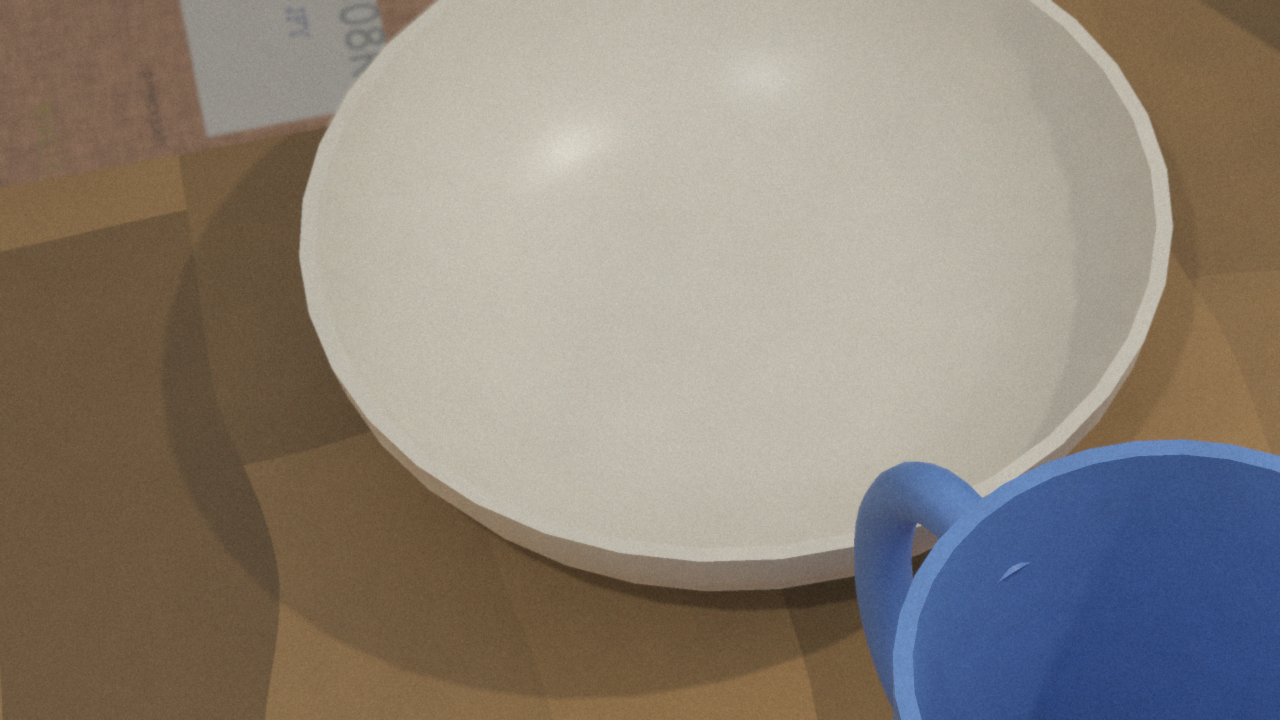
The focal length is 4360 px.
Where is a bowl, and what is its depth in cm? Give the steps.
Location: (730, 265)
Edges: (306, 295), (1160, 295)
Span in the image = 1160 - 306 = 854 px
Actual span ≈ 15.7 cm
Depth = focal length * actual span / span in the image = 4360 * 15.7 / 854 = 80.2 cm
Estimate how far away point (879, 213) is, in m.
0.863
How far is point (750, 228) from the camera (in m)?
0.863
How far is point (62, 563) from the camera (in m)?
0.824
